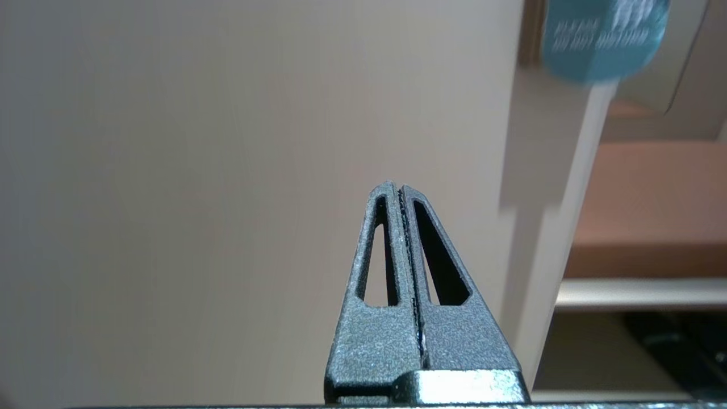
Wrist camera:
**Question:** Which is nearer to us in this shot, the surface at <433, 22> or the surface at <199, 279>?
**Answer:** The surface at <433, 22>.

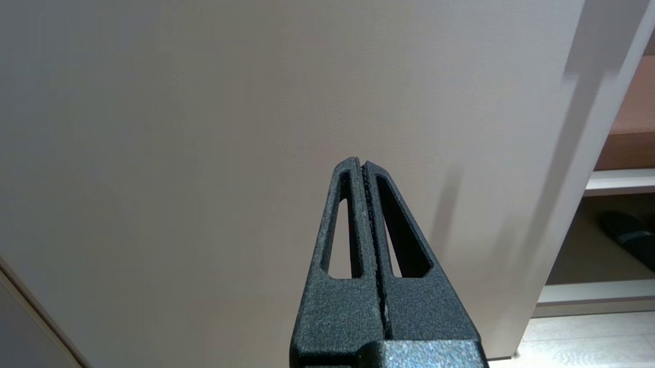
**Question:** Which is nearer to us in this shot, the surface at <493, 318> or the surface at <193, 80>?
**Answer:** The surface at <193, 80>.

